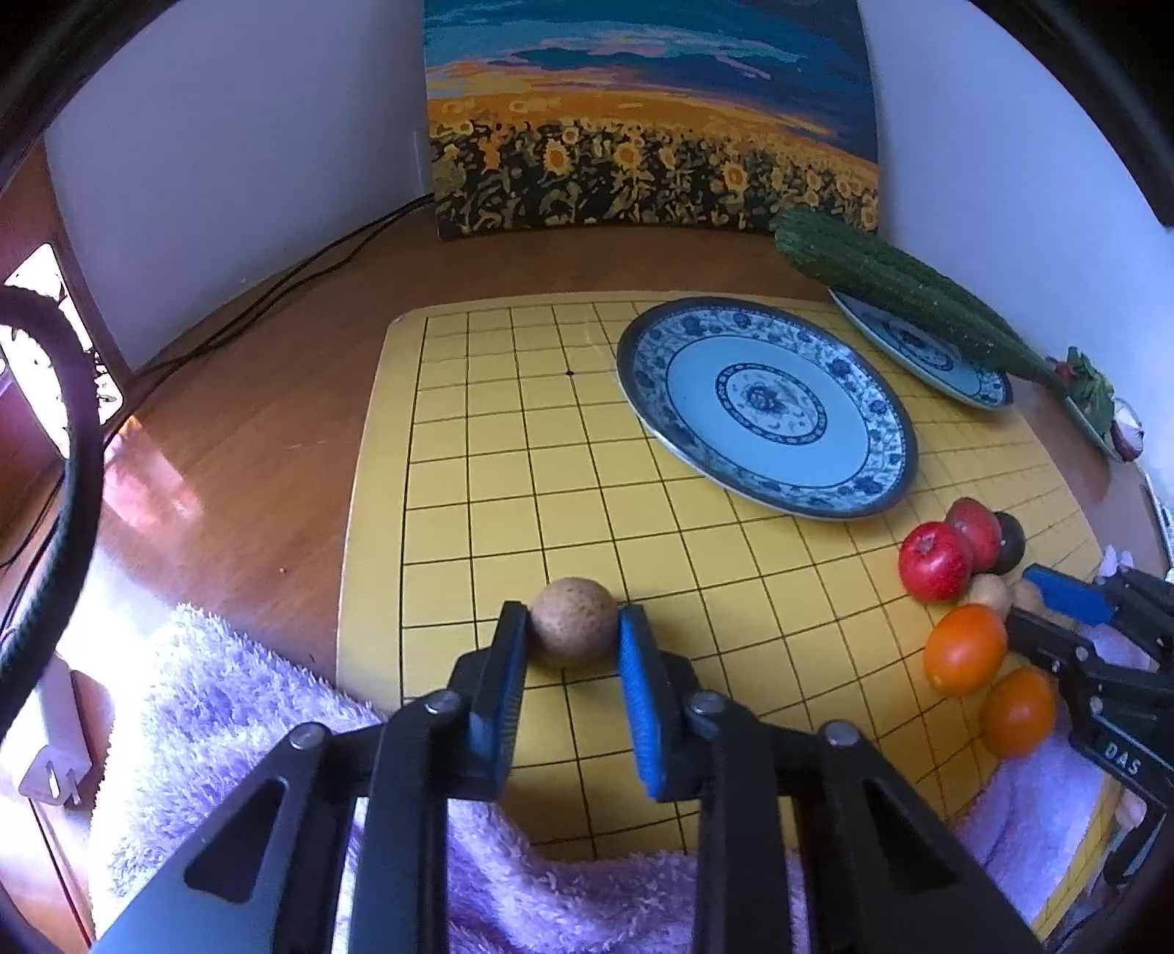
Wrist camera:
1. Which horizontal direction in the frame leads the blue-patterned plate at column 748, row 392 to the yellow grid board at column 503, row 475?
left
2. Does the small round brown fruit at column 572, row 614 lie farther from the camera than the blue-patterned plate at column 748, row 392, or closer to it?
closer
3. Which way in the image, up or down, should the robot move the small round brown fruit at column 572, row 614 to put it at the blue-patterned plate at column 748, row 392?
up
